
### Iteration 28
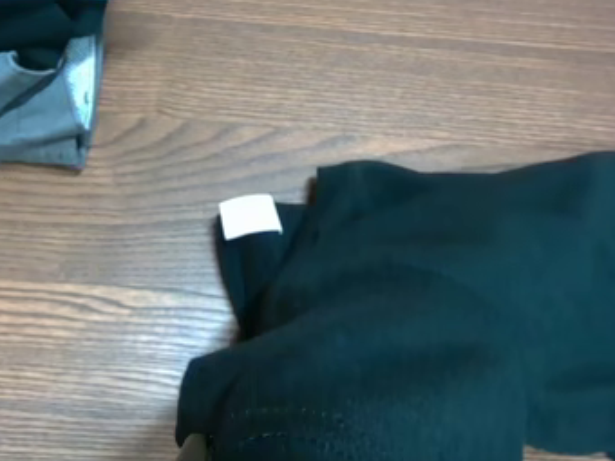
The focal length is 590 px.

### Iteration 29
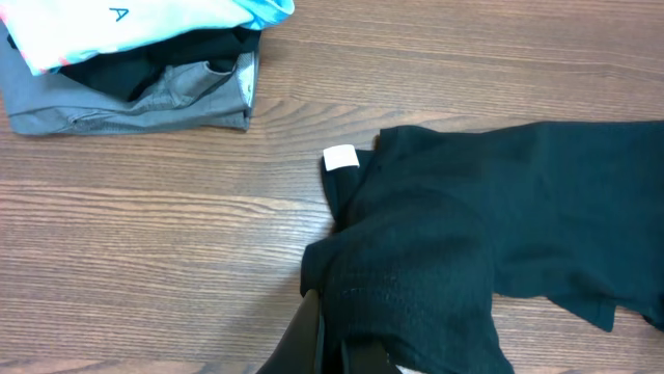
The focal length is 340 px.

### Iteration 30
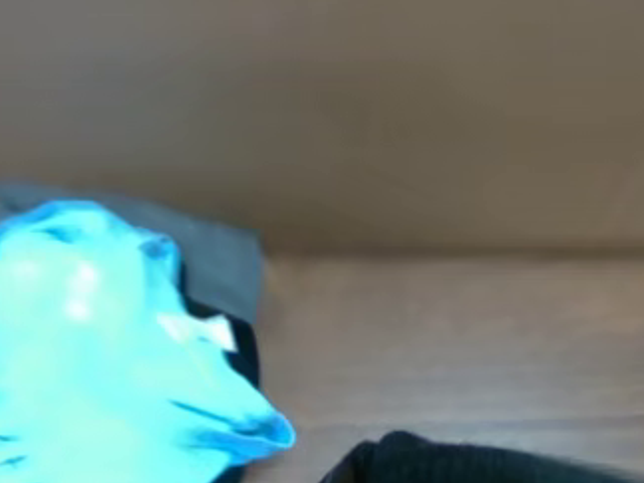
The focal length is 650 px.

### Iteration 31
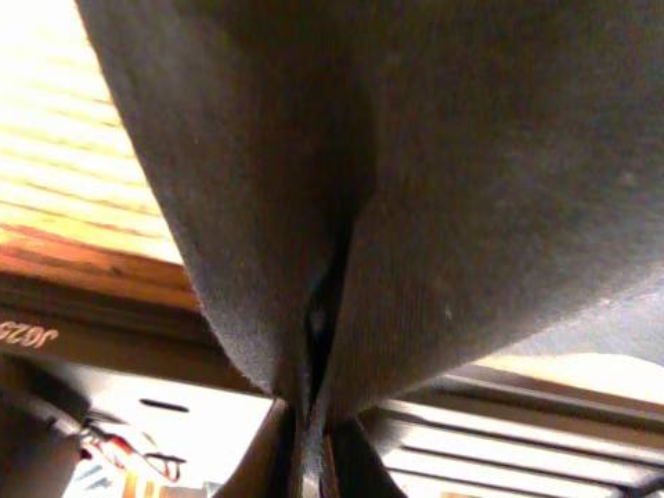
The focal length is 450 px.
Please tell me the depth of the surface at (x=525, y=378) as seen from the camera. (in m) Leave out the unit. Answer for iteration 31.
0.153
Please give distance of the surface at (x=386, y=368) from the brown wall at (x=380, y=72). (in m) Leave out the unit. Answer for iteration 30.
0.256
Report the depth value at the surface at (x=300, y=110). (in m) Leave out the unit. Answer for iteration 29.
0.403
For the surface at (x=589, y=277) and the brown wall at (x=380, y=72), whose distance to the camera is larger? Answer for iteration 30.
surface at (x=589, y=277)
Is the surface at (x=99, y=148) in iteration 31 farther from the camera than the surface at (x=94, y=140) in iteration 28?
No
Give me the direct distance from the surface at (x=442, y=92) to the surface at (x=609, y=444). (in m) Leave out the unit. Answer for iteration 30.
0.323
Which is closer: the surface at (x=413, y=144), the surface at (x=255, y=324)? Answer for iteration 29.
surface at (x=255, y=324)
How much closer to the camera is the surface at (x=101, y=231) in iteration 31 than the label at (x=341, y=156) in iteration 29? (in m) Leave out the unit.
0.250
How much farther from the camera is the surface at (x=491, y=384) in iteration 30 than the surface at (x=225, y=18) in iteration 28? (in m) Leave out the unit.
0.097
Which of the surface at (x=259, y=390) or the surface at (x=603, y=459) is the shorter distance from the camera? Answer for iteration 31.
surface at (x=259, y=390)
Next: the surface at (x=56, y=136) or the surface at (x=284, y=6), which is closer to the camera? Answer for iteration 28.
surface at (x=56, y=136)
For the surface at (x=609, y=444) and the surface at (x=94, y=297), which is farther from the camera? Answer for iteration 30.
surface at (x=609, y=444)
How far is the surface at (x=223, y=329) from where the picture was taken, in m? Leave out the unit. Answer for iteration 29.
0.321
